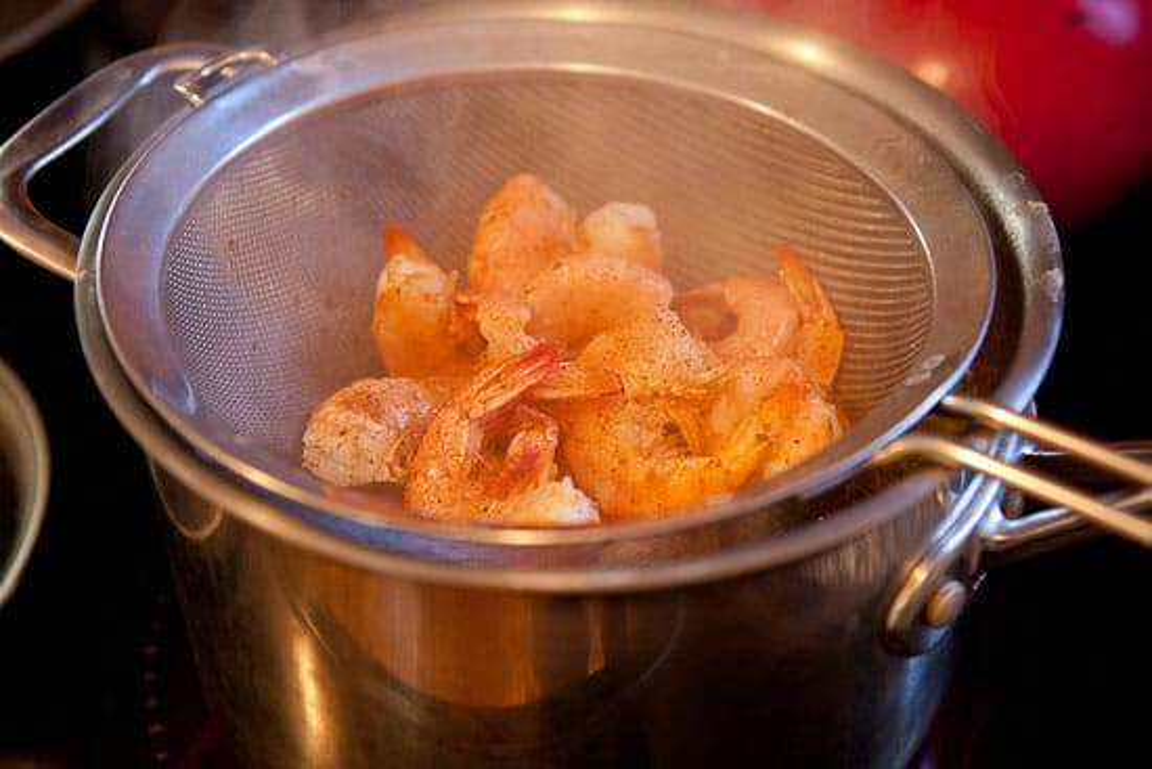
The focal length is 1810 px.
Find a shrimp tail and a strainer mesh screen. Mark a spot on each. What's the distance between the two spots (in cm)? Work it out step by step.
Shrimp tail: pixel (811, 319), depth ~ 44.1 cm
Strainer mesh screen: pixel (438, 181), depth ~ 49.5 cm
Difference across the image ~ 10.3 cm
Depth difference = 49.5 - 44.1 = 5.4 cm
Straight-line distance = sqrt(difference across the image**2 + depth difference**2) = sqrt(10.3**2 + 5.4**2) = 11.6 cm
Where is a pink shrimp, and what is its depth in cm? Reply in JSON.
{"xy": [495, 453], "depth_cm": 40.4}
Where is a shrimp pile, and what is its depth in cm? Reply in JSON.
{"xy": [579, 371], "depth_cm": 40.3}
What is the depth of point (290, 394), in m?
0.445
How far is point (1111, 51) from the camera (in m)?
0.483
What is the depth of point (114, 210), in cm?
40.1
